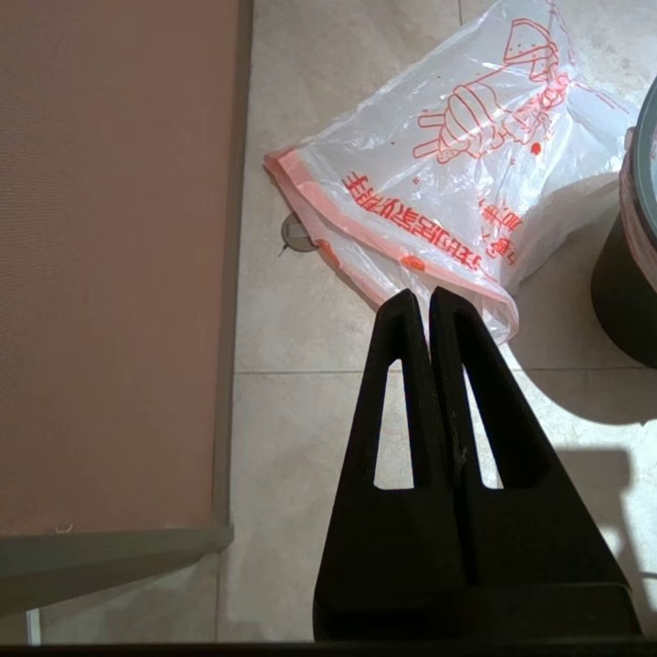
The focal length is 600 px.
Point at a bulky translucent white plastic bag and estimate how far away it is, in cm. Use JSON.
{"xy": [441, 188], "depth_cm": 72.7}
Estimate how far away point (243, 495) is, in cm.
63.2
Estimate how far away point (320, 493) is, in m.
0.64
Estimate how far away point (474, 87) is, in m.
0.75
